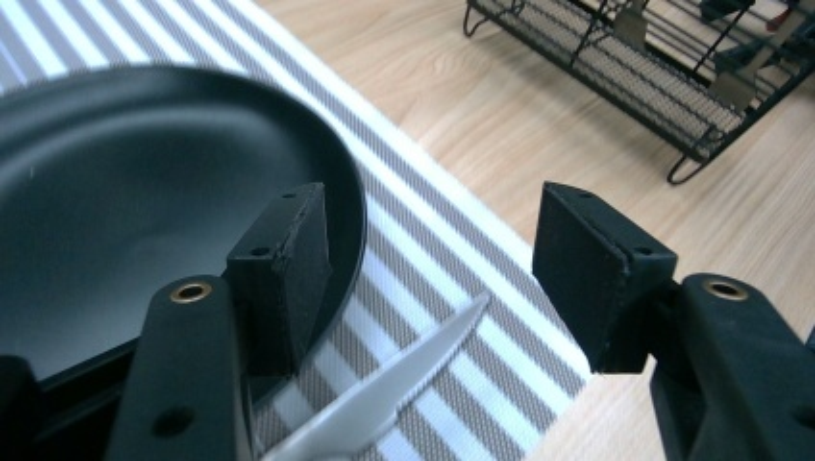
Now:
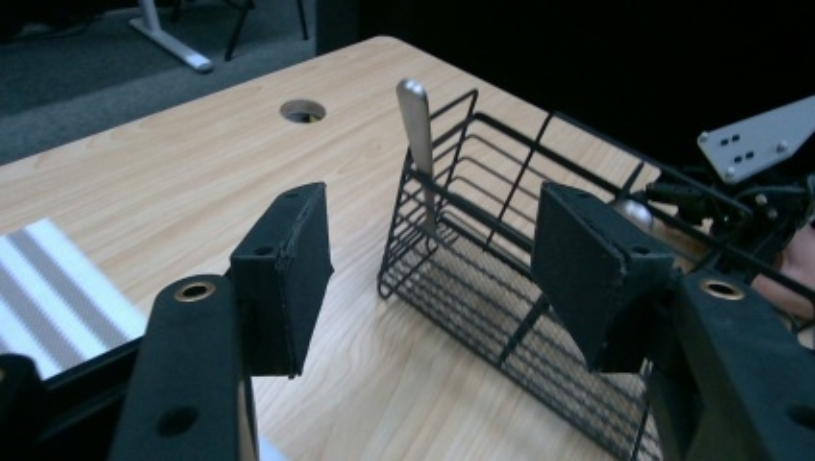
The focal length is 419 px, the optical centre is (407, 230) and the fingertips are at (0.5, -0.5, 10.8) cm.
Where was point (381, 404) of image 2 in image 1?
[458, 96]
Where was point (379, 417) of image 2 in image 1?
[455, 104]
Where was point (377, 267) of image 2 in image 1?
[462, 16]
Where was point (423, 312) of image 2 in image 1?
[510, 29]
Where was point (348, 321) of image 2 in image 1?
[434, 45]
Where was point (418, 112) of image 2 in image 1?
out of view
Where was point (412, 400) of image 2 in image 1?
[485, 99]
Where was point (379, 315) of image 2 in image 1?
[462, 46]
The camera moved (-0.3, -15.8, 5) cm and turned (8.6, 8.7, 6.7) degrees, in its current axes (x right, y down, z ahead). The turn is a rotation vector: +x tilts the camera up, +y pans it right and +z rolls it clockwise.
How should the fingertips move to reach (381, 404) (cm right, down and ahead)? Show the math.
Match in image 1: (458, 96)
Lens distortion: small
With the camera's turn undone = (458, 96) rotated by (-8.6, -8.7, -6.7) degrees = (382, 162)
Shift in y = 162 - 404 = -242 px
Pixels from centre = 162 - 230 = -68 px
Depth = (focal length × move down - pixels from centre × move ahead) / shift = (419 × (-15.8) - (-68) × 5) / (-242) = (-6620.2 - (-340)) / (-242) = -6280.2 / (-242) = 26.0 cm
Right of the camera = (x - centre x) × depth / focal length = (381 - 407) × 26.0 / 419 = -1.6 cm
Down from the camera = (y - centre y) × depth / focal length = (404 - 230) × 26.0 / 419 = 10.8 cm
Offset = (right, down, depth) - fingertips = (-1.6, 10.8, 26.0) - (0.5, -0.5, 10.8) = (-2.1, 11.3, 15.2) cm
Is that point where the fingertips would close? no
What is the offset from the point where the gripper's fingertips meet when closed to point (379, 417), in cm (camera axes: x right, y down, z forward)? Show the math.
Match in image 1: (455, 104)
Lens distortion: small
With the camera's turn undone = (455, 104) rotated by (-8.6, -8.7, -6.7) degrees = (380, 170)
Shift in y = 170 - 417 = -247 px
Pixels from centre = 170 - 230 = -60 px
Depth = (focal length × move down - pixels from centre × move ahead) / shift = (419 × (-15.8) - (-60) × 5) / (-247) = (-6620.2 - (-300)) / (-247) = -6320.2 / (-247) = 25.6 cm
Right of the camera = (x - centre x) × depth / focal length = (379 - 407) × 25.6 / 419 = -1.7 cm
Down from the camera = (y - centre y) × depth / focal length = (417 - 230) × 25.6 / 419 = 11.4 cm
Offset = (right, down, depth) - fingertips = (-1.7, 11.4, 25.6) - (0.5, -0.5, 10.8) = (-2.2, 11.9, 14.8) cm
Is that point where the fingertips would close? no
